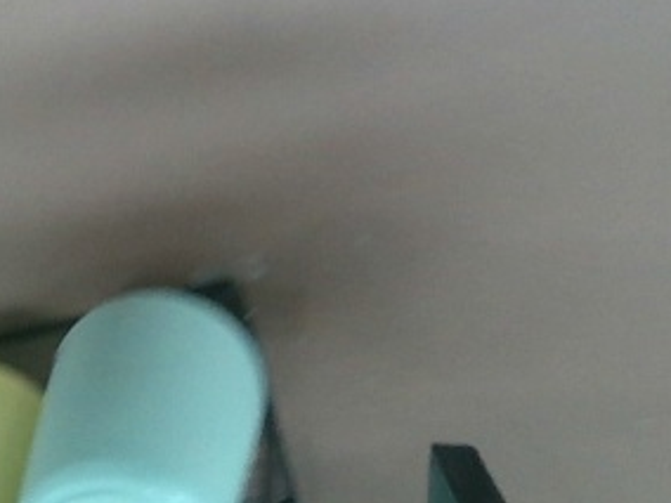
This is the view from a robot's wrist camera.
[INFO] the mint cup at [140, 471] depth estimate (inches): 10
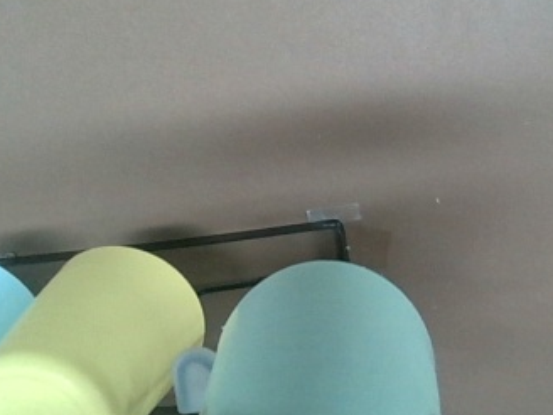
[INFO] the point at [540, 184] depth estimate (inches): 14
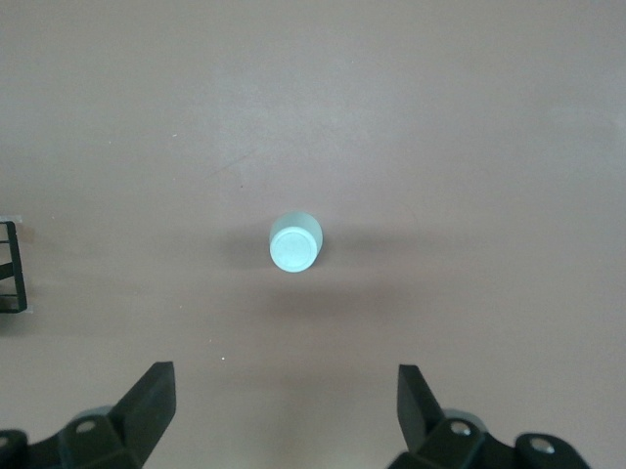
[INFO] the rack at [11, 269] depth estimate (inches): 21
